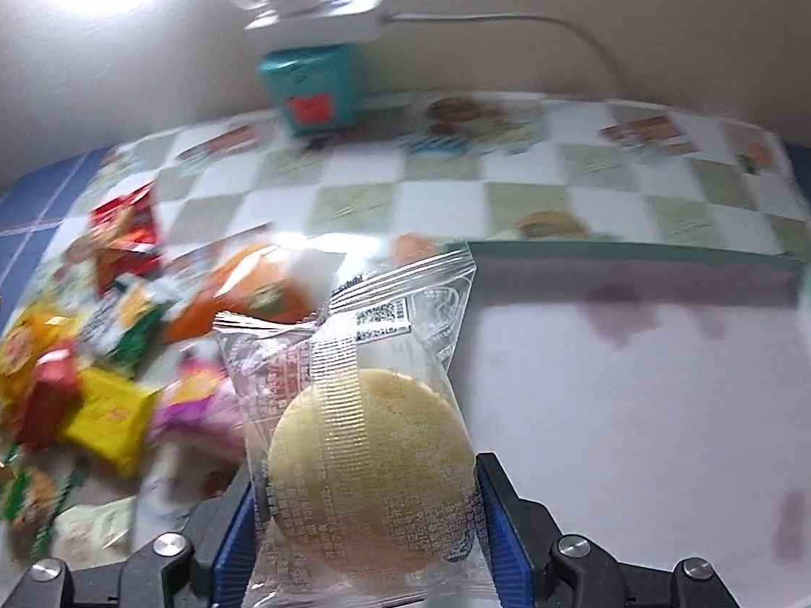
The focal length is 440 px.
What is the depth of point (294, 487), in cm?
9.8
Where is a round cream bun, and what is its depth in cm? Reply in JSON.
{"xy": [387, 507], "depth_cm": 9.5}
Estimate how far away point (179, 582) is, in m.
0.07
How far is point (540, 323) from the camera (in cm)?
24.9
